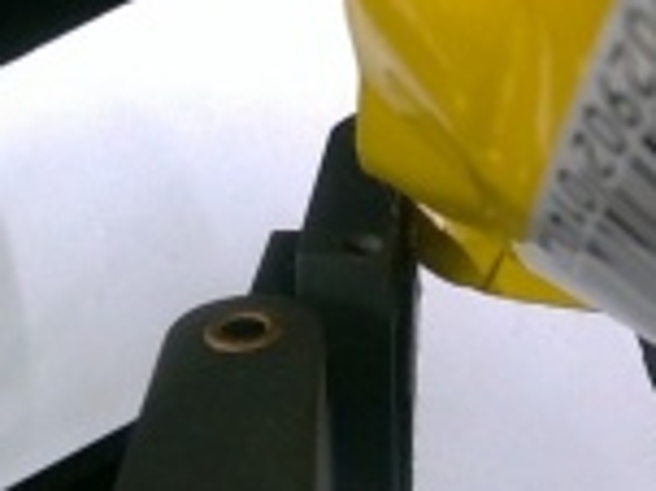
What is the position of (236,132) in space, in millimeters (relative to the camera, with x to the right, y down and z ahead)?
(-32, -41, 341)

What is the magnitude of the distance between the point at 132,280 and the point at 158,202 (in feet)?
0.103

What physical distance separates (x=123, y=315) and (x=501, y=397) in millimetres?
124

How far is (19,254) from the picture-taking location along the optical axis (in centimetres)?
33.8

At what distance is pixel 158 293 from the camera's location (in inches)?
12.13

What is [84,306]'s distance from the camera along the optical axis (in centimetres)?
31.5

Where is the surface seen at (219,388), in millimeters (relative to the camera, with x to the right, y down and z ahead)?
(-8, 10, 73)

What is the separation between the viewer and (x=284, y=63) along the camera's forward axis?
356mm

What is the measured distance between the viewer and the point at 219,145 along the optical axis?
13.38 inches

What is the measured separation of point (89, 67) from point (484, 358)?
0.217 meters

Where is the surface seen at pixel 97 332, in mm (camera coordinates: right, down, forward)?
(-69, 26, 307)

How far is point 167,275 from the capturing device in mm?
311

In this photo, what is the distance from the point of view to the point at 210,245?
1.029 feet

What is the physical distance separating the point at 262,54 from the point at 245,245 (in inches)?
3.59

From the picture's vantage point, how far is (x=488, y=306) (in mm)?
266

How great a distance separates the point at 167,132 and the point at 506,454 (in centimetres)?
17.9

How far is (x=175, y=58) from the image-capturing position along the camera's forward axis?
1.234ft
